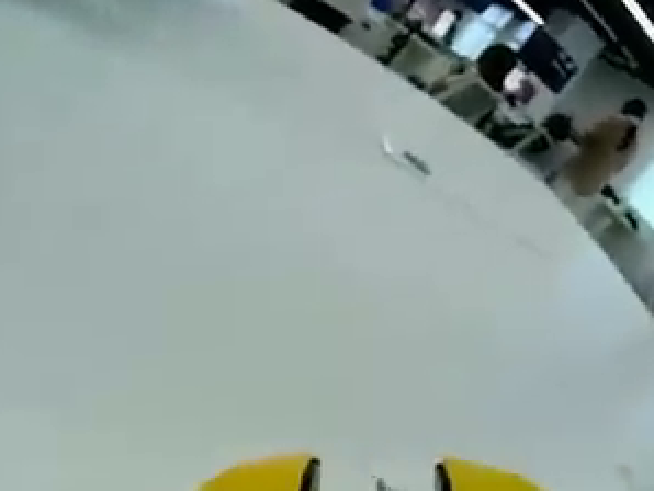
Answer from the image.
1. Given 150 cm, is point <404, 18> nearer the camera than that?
No.
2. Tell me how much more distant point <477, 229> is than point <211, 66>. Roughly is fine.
8 cm.
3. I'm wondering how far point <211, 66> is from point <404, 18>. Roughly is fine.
310 cm.
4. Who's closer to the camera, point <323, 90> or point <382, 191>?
Point <382, 191>.
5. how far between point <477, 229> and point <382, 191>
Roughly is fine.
13 cm.
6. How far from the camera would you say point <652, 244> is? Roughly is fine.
380 cm.
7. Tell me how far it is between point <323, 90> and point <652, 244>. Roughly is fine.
462 cm.
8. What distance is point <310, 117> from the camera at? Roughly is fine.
40 cm.
